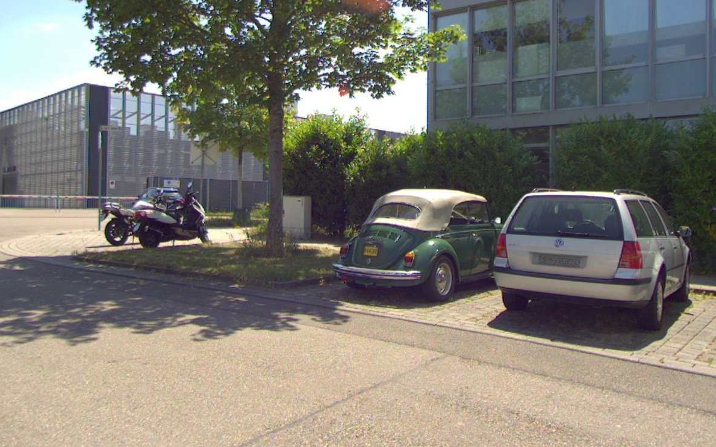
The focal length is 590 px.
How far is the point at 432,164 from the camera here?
14123 mm

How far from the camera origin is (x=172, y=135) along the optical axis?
47872mm

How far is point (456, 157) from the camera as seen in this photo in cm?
1369

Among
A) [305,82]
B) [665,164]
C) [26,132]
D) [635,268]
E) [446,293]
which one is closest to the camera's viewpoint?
[635,268]

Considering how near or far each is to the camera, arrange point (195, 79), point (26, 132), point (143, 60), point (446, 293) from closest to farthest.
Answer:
point (446, 293), point (143, 60), point (195, 79), point (26, 132)

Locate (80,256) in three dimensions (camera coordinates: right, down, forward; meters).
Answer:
(-4.97, 0.57, 10.32)

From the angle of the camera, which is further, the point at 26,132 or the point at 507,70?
the point at 26,132

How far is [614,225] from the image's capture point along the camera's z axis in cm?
629

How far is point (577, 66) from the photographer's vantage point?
1628 centimetres

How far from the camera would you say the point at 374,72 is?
12252mm

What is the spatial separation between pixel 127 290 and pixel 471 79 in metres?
13.1

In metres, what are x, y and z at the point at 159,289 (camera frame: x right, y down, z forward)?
(-2.65, 0.85, 7.78)

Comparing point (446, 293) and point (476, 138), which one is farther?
point (476, 138)

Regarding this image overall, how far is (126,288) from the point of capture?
7799mm

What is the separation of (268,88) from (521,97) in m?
8.65

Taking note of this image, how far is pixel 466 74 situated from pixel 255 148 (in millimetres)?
8805

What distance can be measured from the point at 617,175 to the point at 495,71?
6242mm

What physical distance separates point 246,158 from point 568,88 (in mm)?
40790

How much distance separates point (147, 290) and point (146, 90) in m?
42.0

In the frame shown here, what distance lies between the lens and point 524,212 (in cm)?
765

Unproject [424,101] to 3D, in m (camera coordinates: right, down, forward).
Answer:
(2.07, -3.67, 18.68)

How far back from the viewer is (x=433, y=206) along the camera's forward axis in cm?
827
